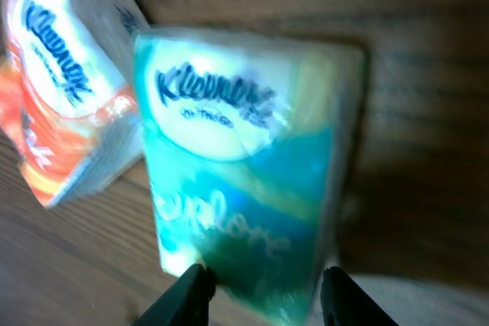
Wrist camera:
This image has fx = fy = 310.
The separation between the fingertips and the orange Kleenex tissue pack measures 3 inches.
